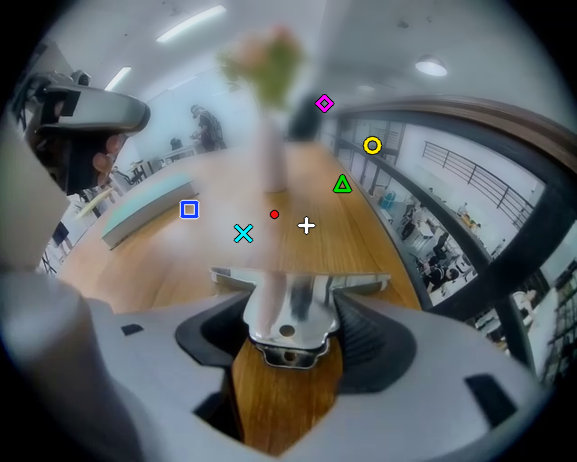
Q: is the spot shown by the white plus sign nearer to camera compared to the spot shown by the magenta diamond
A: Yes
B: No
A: A
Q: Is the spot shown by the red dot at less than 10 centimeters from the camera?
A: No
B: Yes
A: A
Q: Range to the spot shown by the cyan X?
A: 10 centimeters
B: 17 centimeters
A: B
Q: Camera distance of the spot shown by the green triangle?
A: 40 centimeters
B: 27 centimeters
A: B
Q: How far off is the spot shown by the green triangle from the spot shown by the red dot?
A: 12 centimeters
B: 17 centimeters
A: B
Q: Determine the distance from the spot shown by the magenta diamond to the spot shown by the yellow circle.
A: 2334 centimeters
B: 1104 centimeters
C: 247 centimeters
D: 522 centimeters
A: C
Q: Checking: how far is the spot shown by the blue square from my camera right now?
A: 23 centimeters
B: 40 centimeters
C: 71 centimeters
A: A
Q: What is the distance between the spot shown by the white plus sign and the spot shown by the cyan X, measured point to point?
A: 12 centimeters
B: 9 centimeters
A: B
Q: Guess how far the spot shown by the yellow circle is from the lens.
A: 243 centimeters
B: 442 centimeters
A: B
